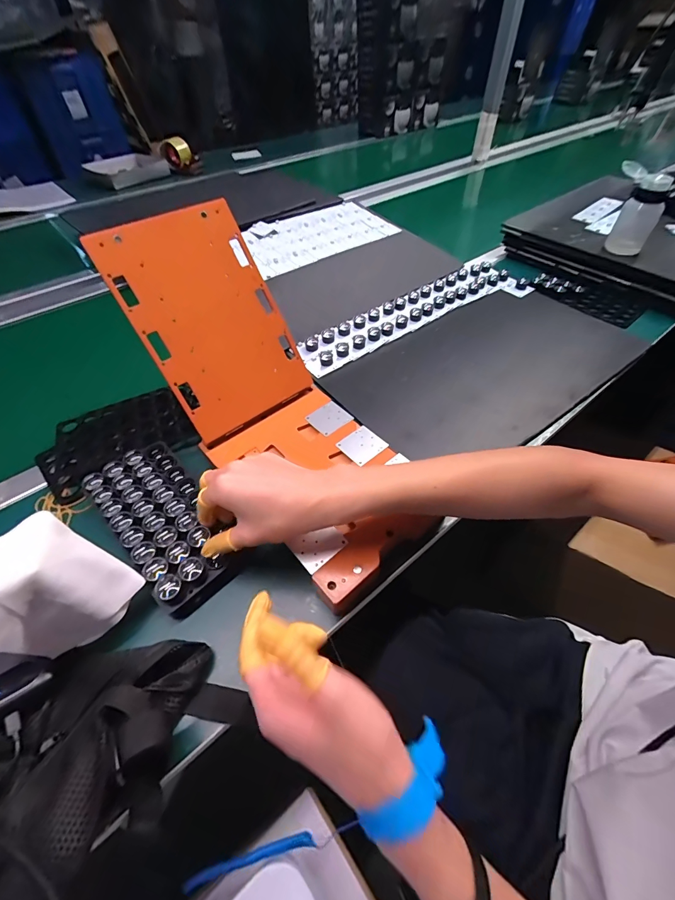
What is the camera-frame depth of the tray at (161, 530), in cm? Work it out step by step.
Opposite edges: (119, 456), (212, 596)
Actual size across the view ≈ 18.0 cm
Size in pixels = sqrt((212 - 119)^2 + (596 - 456)^2) = 168 px
Focal length ≈ 370 px
Depth = focal length * actual size / size in pixels = 370 * 18.0 / 168 = 39.6 cm
